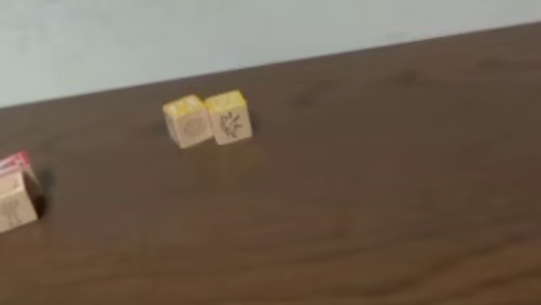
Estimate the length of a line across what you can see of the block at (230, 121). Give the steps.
True size: about 4.0 cm
Edge pixels: (223, 93), (235, 140)
Size in pixels = sqrt((235 - 223)^2 + (140 - 93)^2) = 49 px
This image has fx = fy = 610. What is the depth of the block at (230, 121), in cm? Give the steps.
Depth = focal length * true size / size in pixels = 610 * 4.0 / 49 = 49.8 cm
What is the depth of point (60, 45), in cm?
61.4
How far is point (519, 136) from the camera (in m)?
0.42
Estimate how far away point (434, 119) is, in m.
0.46
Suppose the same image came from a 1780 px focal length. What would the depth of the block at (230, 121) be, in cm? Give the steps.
Depth = focal length * true size / size in pixels = 1780 * 4.0 / 49 = 145.3 cm
